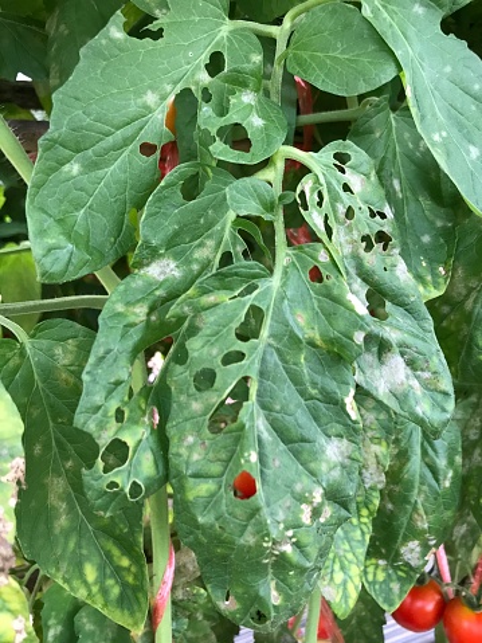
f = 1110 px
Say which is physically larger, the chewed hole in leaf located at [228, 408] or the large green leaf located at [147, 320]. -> large green leaf
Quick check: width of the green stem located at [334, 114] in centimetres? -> 0.5
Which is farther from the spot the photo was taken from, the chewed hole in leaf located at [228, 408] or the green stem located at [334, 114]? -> green stem
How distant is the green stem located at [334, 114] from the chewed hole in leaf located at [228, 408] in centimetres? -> 15.5
